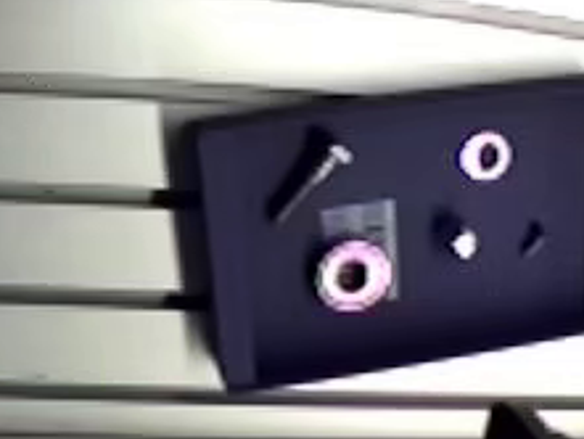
viewer distance to point [178, 202]: 47 cm.
range to point [387, 96]: 47 cm.
distance from point [492, 33] to point [178, 202]: 17 cm.
range to point [236, 35]: 45 cm.
